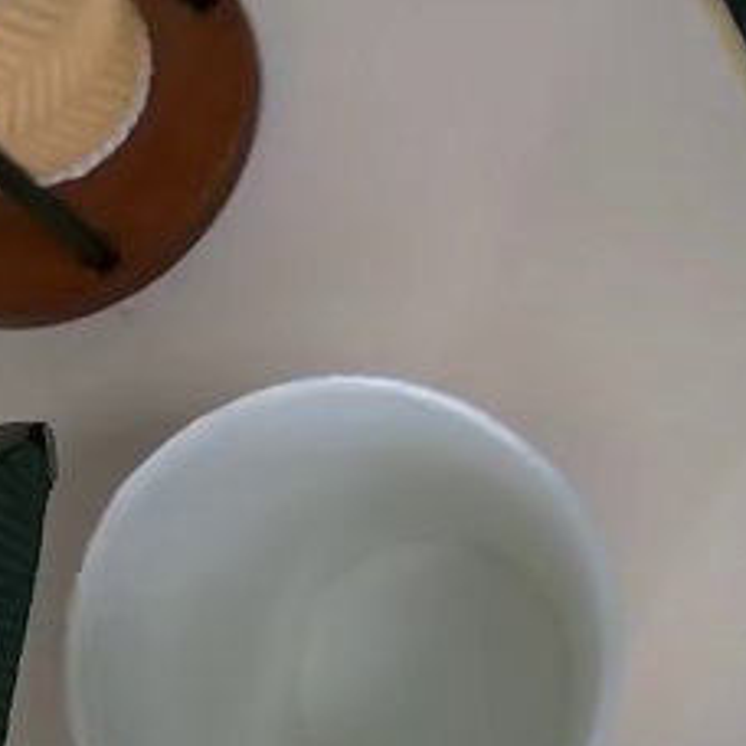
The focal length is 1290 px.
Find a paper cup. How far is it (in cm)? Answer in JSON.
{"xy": [348, 639], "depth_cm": 25.2}
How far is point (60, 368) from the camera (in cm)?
28.3
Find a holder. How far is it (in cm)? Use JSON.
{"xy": [11, 256], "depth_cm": 28.2}
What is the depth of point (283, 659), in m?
0.24
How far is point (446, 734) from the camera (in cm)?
24.5
